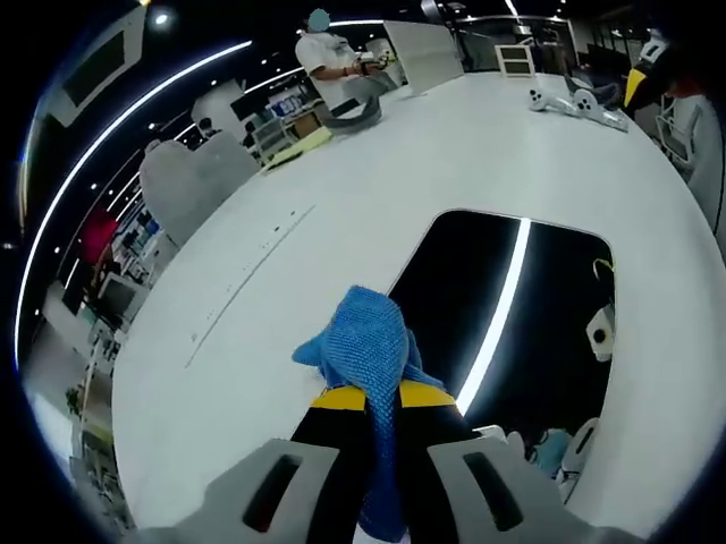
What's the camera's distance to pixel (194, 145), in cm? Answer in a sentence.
The range from the camera to pixel (194, 145) is 333.6 centimetres.
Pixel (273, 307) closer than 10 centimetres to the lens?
no
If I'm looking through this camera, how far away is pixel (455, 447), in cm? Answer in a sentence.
Pixel (455, 447) appears at a camera distance of 5.4 centimetres.
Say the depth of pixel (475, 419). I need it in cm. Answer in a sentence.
The depth of pixel (475, 419) is 10.0 centimetres.
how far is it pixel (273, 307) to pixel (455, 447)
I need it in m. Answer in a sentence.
Measured point to point, pixel (273, 307) and pixel (455, 447) are 0.212 metres apart.
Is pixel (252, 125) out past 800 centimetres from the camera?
no
